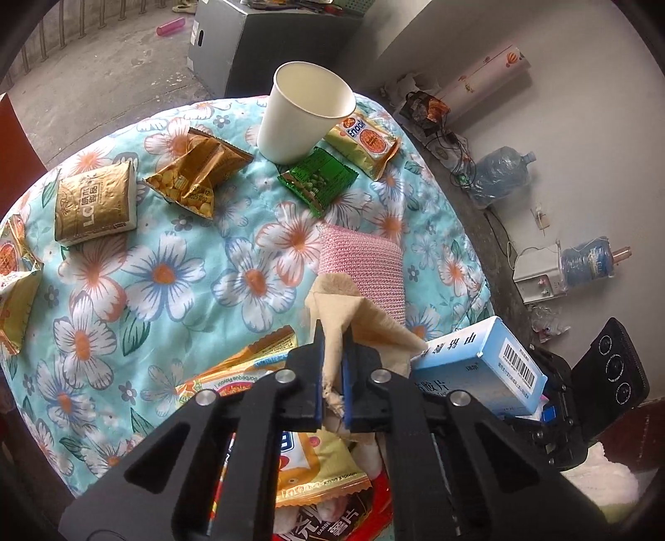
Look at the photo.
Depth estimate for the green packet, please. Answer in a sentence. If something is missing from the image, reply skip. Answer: The green packet lies at roughly 9.0 inches from the camera.
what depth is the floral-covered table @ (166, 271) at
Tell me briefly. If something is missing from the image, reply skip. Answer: The scene depth at the floral-covered table @ (166, 271) is 6.2 inches.
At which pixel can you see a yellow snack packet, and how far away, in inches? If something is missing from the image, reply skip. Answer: (366, 144), 10.8 inches
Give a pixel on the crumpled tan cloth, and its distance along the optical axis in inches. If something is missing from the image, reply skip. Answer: (374, 329), 5.0 inches
